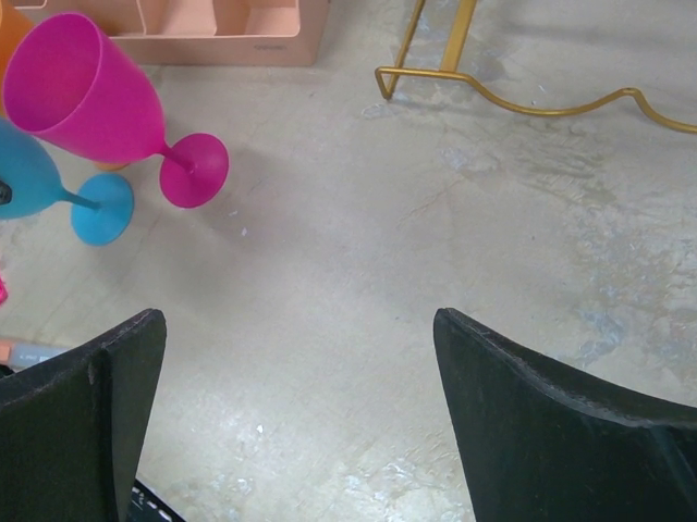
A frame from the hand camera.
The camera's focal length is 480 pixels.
Operator: Is the claim 'the pink cup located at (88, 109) is not on the left side of the photo' correct?
Robot: no
Operator: Should a rope on the pink cup be pulled rightwards to centre it in the frame?
Robot: yes
